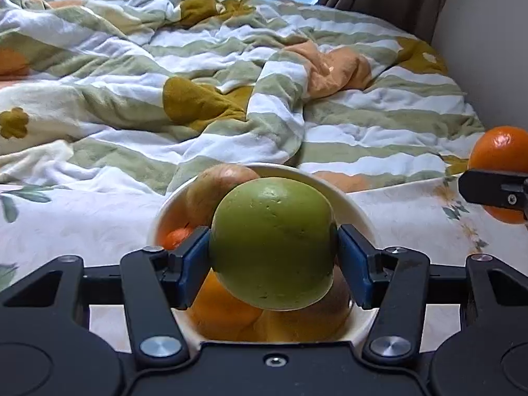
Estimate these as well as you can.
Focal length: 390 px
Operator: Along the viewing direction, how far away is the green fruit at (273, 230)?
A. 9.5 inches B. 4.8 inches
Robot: B
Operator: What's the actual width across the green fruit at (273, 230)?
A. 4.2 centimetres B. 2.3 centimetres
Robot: A
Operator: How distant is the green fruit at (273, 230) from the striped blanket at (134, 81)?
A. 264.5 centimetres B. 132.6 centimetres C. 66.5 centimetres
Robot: C
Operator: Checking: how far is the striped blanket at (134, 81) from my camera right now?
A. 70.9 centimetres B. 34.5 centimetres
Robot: A
